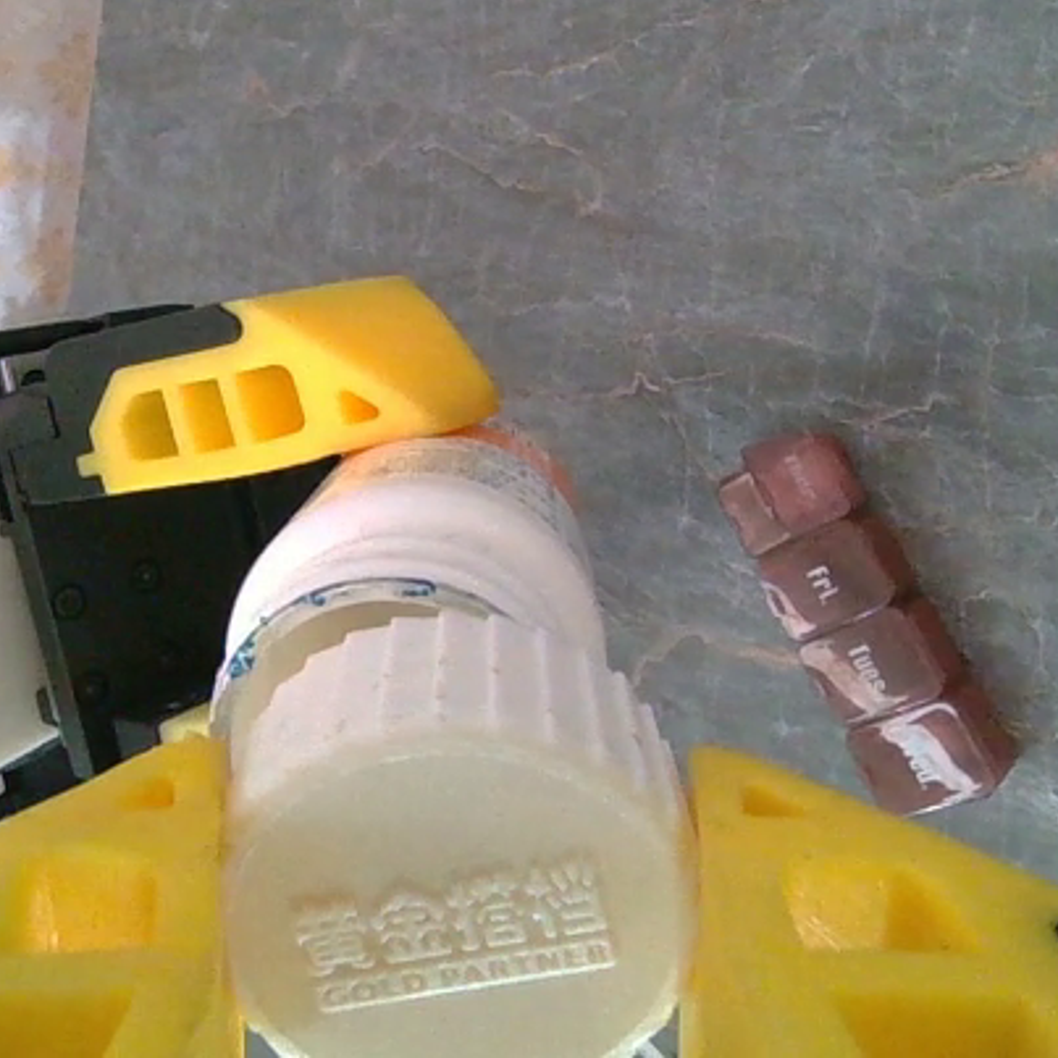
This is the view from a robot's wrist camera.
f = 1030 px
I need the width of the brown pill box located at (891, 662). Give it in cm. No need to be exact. 3 cm, roughly.
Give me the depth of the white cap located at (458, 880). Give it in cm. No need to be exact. Looks like 8 cm.
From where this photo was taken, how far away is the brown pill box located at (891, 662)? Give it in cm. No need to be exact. Depth: 30 cm.
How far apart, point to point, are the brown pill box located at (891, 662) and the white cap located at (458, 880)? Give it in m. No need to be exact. Around 0.26 m, point to point.
